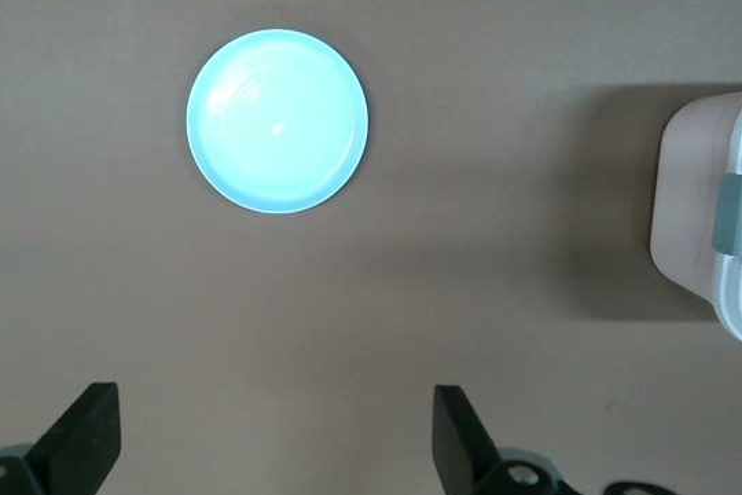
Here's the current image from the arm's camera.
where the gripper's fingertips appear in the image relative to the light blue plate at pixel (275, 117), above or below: below
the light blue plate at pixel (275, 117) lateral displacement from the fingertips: left by 0.026 m
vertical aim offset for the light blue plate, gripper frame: up by 0.127 m
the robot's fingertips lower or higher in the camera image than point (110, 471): higher
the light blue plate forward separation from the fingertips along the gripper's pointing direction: 0.401 m
